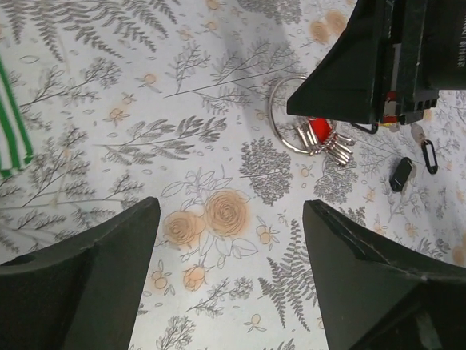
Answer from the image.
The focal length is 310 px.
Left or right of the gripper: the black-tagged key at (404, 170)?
right
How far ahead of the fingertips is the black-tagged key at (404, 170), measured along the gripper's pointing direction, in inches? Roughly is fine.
6 inches
